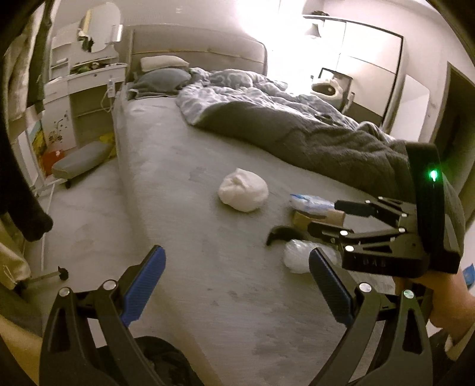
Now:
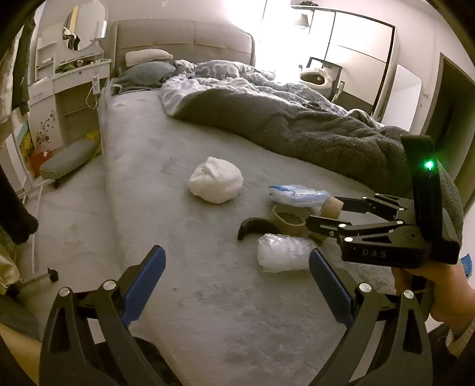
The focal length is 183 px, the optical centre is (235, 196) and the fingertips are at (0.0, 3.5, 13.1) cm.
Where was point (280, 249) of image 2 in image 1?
[304, 253]
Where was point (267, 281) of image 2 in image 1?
[294, 281]
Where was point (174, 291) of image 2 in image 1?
[208, 291]
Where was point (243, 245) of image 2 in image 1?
[271, 249]
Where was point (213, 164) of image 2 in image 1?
[242, 176]
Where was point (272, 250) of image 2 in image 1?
[297, 254]
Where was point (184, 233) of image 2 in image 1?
[216, 238]
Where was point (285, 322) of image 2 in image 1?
[309, 318]
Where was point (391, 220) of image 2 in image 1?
[394, 226]
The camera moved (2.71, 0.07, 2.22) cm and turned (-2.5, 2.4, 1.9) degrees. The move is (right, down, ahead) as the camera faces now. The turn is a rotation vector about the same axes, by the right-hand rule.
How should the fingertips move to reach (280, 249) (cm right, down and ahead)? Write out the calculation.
In image 1: (304, 253)
Lens distortion: too large to triangulate
Depth: about 16.0 cm
Right of the camera: about 4.1 cm
Down from the camera: about 4.8 cm
From the fingertips = (right, down, depth) - fingertips = (4.1, 4.8, 16.0) - (0.0, 3.5, 13.1) = (4.1, 1.3, 2.9) cm
Is that point where the fingertips would close? no
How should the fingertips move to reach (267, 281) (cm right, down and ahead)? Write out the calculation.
In image 1: (294, 281)
Lens distortion: too large to triangulate
Depth: about 16.6 cm
Right of the camera: about 3.1 cm
Down from the camera: about 8.4 cm
From the fingertips = (right, down, depth) - fingertips = (3.1, 8.4, 16.6) - (0.0, 3.5, 13.1) = (3.1, 4.9, 3.5) cm
Is that point where the fingertips would close? no
